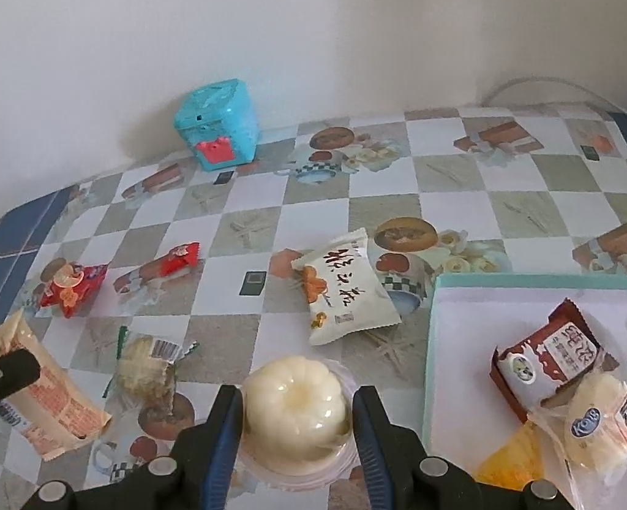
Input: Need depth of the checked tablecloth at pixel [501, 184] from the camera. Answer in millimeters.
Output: 334 mm
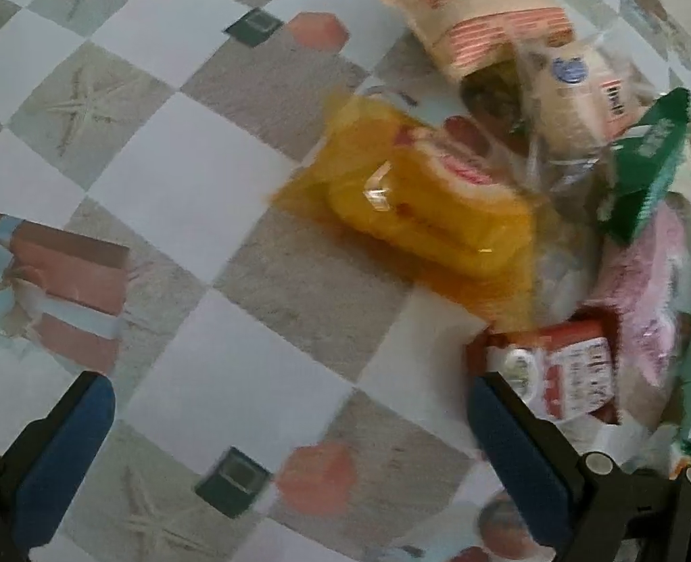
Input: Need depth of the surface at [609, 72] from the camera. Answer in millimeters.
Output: 152 mm
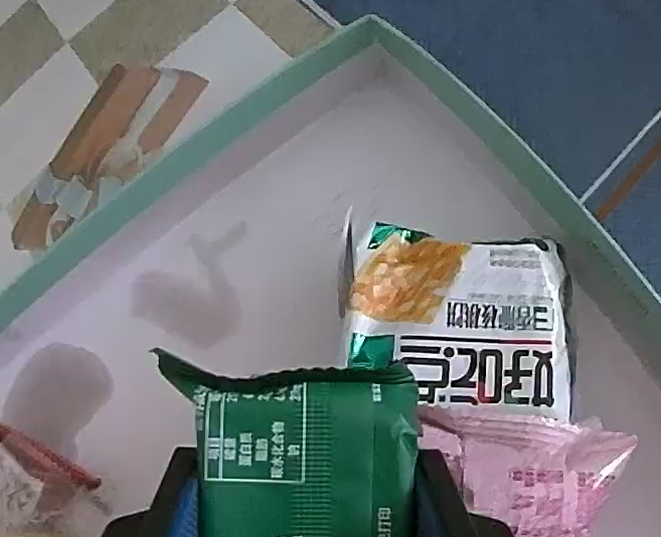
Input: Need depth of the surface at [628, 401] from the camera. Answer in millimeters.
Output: 165 mm
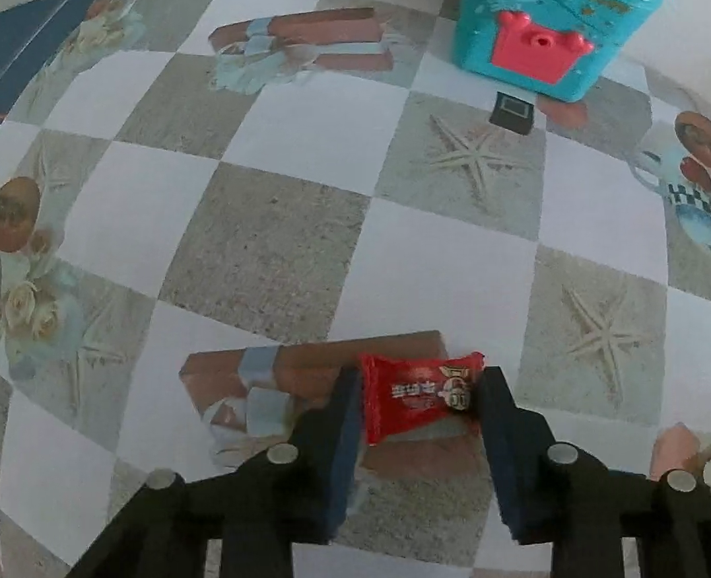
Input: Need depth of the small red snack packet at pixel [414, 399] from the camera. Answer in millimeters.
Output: 120 mm
